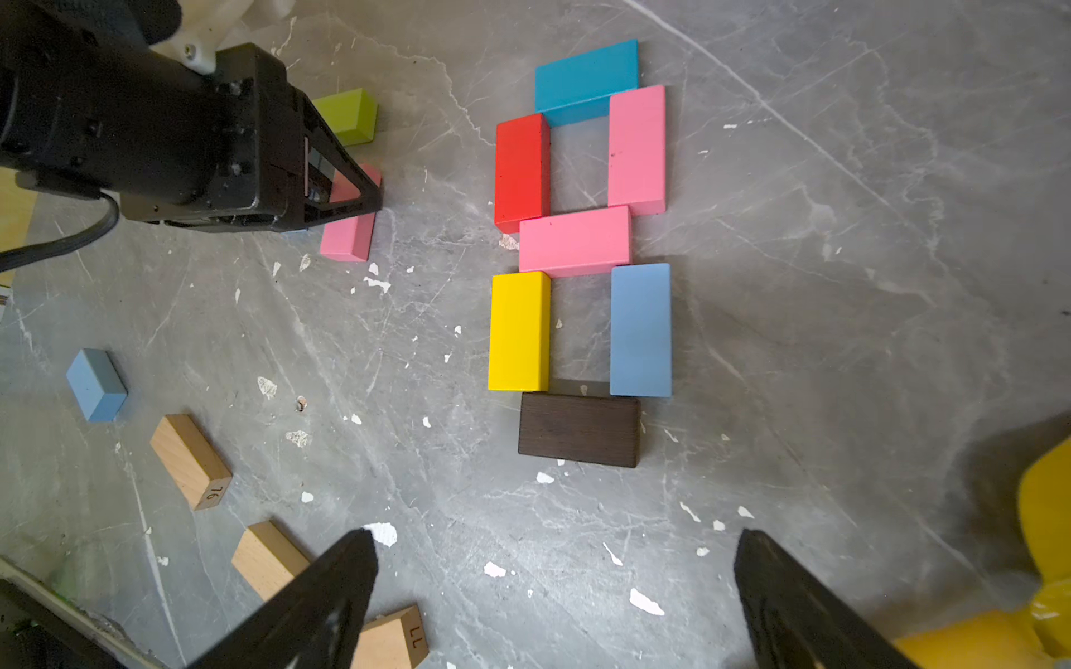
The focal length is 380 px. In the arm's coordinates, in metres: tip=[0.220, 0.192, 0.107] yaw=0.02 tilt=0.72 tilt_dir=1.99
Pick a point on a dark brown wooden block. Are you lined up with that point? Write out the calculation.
Dark brown wooden block: pixel (570, 428)
Where the gripper would land if lowered straight down: (614, 484)
Offset right in the picture ≈ -0.017 m
Offset up in the picture ≈ 0.025 m
Picture right, in the arm's axes = (cos(yaw), sin(yaw)) = (cos(0.02), sin(0.02)) = (1.000, 0.020)
Picture up, in the arm's axes = (-sin(yaw), cos(yaw)) = (-0.020, 1.000)
Move = offset right × picture right + offset up × picture up = -0.017 × (1.000, 0.020) + 0.025 × (-0.020, 1.000) = (-0.018, 0.025) m
Goal = tip + move = (0.220, 0.192) + (-0.018, 0.025) = (0.202, 0.217) m
Distance to move = √((-0.018)² + 0.025²) = 0.031 m
Lined up (within 0.02 m)? 0.031 ≥ 0.02, so no
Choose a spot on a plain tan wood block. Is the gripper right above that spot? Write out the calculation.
Plain tan wood block: pixel (191, 461)
Where the gripper would land if lowered straight down: (614, 484)
Offset right in the picture ≈ -0.293 m
Offset up in the picture ≈ 0.000 m
Picture right, in the arm's axes = (cos(yaw), sin(yaw)) = (cos(0.02), sin(0.02)) = (1.000, 0.020)
Picture up, in the arm's axes = (-sin(yaw), cos(yaw)) = (-0.020, 1.000)
Move = offset right × picture right + offset up × picture up = -0.293 × (1.000, 0.020) + 0.000 × (-0.020, 1.000) = (-0.293, -0.006) m
Goal = tip + move = (0.220, 0.192) + (-0.293, -0.006) = (-0.073, 0.186) m
Distance to move = √((-0.293)² + (-0.006)²) = 0.293 m
Lined up (within 0.02 m)? 0.293 ≥ 0.02, so no
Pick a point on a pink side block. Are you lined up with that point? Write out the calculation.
Pink side block: pixel (637, 107)
Where the gripper would land if lowered straight down: (614, 484)
Offset right in the picture ≈ 0.021 m
Offset up in the picture ≈ 0.179 m
Picture right, in the arm's axes = (cos(yaw), sin(yaw)) = (cos(0.02), sin(0.02)) = (1.000, 0.020)
Picture up, in the arm's axes = (-sin(yaw), cos(yaw)) = (-0.020, 1.000)
Move = offset right × picture right + offset up × picture up = 0.021 × (1.000, 0.020) + 0.179 × (-0.020, 1.000) = (0.017, 0.179) m
Goal = tip + move = (0.220, 0.192) + (0.017, 0.179) = (0.237, 0.371) m
Distance to move = √(0.017² + 0.179²) = 0.180 m
Lined up (within 0.02 m)? 0.180 ≥ 0.02, so no
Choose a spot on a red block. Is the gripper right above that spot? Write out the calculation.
Red block: pixel (522, 135)
Where the gripper would land if lowered straight down: (614, 484)
Offset right in the picture ≈ -0.044 m
Offset up in the picture ≈ 0.178 m
Picture right, in the arm's axes = (cos(yaw), sin(yaw)) = (cos(0.02), sin(0.02)) = (1.000, 0.020)
Picture up, in the arm's axes = (-sin(yaw), cos(yaw)) = (-0.020, 1.000)
Move = offset right × picture right + offset up × picture up = -0.044 × (1.000, 0.020) + 0.178 × (-0.020, 1.000) = (-0.048, 0.177) m
Goal = tip + move = (0.220, 0.192) + (-0.048, 0.177) = (0.172, 0.369) m
Distance to move = √((-0.048)² + 0.177²) = 0.183 m
Lined up (within 0.02 m)? 0.183 ≥ 0.02, so no
